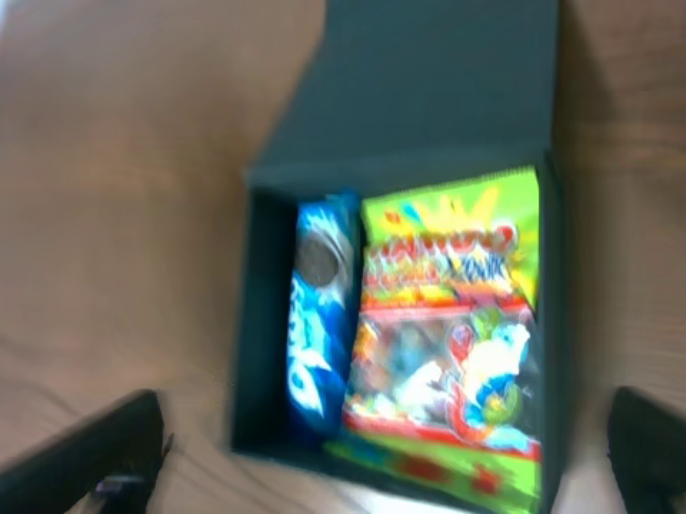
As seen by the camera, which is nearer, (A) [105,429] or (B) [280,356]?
(A) [105,429]

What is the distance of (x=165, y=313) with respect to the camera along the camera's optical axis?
0.469m

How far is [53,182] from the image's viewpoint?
61.7 cm

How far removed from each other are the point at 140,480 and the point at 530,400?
0.196m

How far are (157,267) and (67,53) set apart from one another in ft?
1.254

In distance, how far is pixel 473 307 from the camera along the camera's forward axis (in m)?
0.265

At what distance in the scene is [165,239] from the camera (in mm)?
486

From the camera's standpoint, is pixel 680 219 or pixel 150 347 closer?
pixel 680 219

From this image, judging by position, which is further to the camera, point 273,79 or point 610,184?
point 273,79

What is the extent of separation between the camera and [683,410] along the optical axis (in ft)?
0.786

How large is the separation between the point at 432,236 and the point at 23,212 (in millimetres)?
594

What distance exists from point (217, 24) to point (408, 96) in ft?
0.983

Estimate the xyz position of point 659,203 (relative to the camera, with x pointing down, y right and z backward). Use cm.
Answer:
(-3.2, 18.9, -26.0)

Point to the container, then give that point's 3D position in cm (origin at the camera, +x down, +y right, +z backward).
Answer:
[425, 72], at (-12.4, 5.5, -30.6)

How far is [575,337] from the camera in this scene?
0.899 ft

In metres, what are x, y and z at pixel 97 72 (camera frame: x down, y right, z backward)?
(-0.234, -0.308, -0.606)

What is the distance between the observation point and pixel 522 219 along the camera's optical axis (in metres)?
0.255

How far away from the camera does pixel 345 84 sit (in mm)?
343
